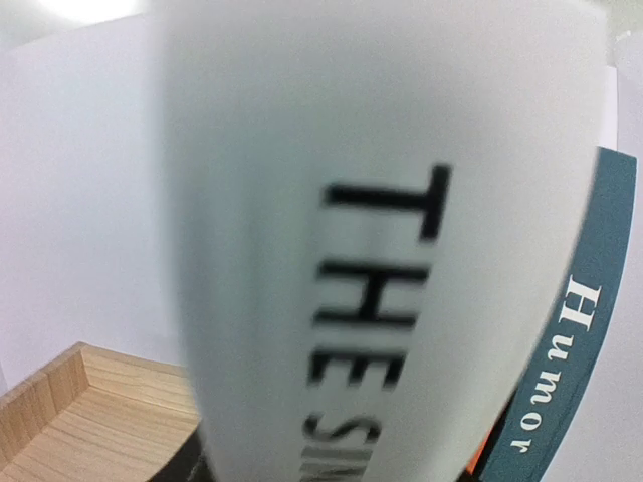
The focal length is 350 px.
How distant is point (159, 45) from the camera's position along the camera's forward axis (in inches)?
16.87

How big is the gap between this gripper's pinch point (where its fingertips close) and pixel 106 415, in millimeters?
303

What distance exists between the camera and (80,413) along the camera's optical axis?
265 millimetres

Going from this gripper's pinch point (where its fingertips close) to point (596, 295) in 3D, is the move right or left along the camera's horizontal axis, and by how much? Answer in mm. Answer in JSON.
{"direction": "right", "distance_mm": 102}

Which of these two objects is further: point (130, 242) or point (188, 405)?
point (130, 242)

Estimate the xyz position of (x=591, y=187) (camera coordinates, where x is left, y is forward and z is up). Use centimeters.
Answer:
(-9.0, 8.7, 1.8)

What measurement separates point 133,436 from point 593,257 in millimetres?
360

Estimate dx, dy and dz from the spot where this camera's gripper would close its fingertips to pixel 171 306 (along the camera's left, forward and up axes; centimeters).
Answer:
(21.3, 38.6, -4.5)

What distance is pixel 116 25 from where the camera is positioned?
16.91 inches

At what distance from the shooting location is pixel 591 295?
95mm

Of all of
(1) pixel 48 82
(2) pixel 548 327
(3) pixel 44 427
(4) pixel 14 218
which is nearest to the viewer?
(2) pixel 548 327

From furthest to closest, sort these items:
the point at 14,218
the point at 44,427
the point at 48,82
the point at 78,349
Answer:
the point at 14,218
the point at 48,82
the point at 78,349
the point at 44,427

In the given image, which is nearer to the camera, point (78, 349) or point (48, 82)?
point (78, 349)

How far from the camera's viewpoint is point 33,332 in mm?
532

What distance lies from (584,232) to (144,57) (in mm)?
563

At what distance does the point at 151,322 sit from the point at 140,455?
278 mm

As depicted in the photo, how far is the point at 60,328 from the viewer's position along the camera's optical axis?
0.519 m

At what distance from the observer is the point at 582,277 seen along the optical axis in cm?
9.4

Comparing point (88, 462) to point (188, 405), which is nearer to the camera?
point (88, 462)

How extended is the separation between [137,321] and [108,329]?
0.236ft

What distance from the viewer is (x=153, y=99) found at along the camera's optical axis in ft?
1.443

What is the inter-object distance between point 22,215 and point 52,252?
0.112m

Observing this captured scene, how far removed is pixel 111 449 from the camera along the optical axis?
0.234 meters

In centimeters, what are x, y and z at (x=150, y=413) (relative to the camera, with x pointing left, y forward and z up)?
(16.8, 29.7, -17.6)

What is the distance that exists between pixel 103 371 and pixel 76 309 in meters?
0.282

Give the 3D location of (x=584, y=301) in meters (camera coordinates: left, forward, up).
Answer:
(-0.095, 0.095, -0.021)

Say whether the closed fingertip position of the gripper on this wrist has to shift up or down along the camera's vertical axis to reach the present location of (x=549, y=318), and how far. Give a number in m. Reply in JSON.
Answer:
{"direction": "up", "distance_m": 0.026}
